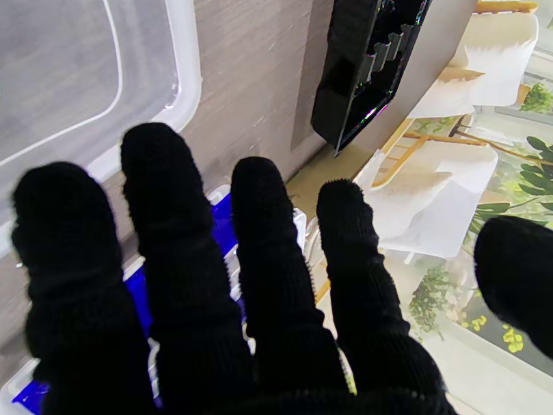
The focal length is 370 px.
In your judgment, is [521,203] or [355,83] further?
[521,203]

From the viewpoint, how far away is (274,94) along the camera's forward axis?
27.9 centimetres

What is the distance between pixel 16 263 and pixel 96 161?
0.184 ft

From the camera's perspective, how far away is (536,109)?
82.3cm

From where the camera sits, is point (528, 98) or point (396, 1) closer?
point (396, 1)

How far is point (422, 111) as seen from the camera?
831 mm

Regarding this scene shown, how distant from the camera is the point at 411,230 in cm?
61.1

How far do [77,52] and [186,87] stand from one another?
5.1cm

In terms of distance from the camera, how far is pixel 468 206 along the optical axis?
0.635 metres

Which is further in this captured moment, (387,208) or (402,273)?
(387,208)

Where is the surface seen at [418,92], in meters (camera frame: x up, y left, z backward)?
(0.252, -0.312, -0.803)

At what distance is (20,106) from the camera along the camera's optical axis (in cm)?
13.1

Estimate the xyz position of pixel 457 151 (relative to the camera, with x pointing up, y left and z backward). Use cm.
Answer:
(11.3, -36.4, -73.5)

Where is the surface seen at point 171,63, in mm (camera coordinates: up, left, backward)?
(66, 48, -170)

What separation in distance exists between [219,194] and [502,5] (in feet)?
3.717

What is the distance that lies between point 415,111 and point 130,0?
2.610 feet

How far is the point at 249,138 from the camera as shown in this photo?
28.0 centimetres

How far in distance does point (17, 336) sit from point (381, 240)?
1.681 ft

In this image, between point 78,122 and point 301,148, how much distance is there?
9.98 inches

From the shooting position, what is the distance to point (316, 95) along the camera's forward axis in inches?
13.37

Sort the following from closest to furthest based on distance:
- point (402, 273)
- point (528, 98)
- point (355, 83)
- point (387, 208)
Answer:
point (355, 83) < point (402, 273) < point (387, 208) < point (528, 98)

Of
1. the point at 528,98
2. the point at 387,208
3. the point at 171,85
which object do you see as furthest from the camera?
the point at 528,98

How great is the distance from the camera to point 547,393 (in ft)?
1.436
